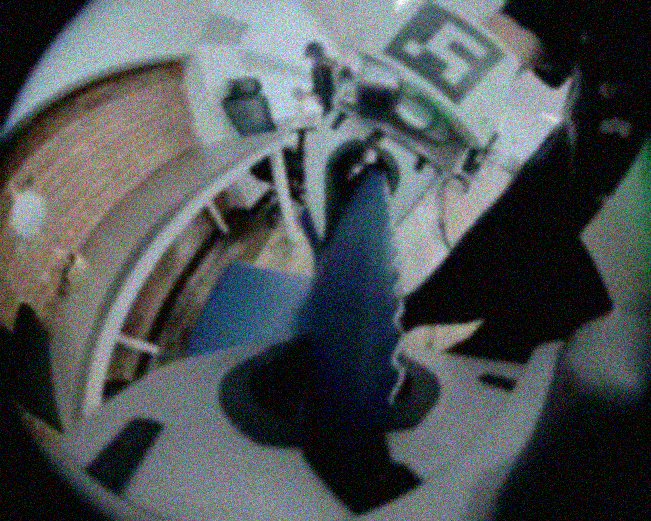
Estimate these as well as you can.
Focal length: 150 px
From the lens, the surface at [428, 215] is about 131.9 cm away.
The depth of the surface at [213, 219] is 108.1 cm.
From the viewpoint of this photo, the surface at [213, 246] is 112.8 cm away.
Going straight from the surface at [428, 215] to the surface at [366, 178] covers 160.2 cm.
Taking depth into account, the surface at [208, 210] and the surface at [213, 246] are 30.2 cm apart.
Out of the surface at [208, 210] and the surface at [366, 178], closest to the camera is the surface at [366, 178].
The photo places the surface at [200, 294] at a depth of 87.9 cm.
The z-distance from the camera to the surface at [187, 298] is 85.1 cm.
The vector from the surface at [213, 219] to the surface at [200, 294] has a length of 61.8 cm.
